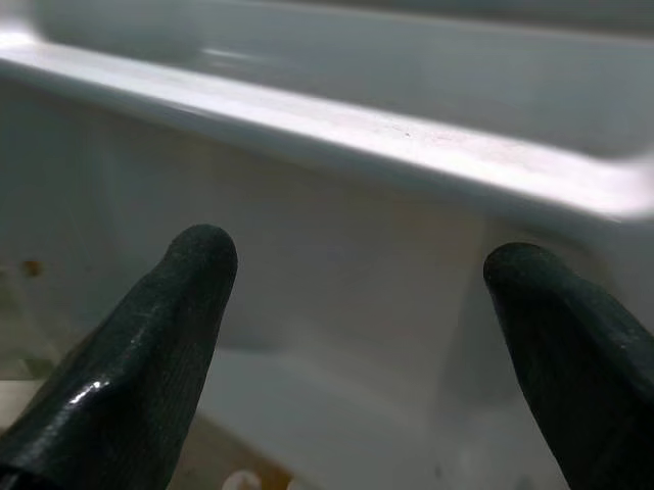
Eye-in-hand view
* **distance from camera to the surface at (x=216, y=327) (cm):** 9.0
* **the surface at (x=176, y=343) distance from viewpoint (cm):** 7.0
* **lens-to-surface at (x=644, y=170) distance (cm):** 10.9
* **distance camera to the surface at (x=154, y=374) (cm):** 6.5
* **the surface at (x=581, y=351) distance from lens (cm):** 6.9
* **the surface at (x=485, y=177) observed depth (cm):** 10.9
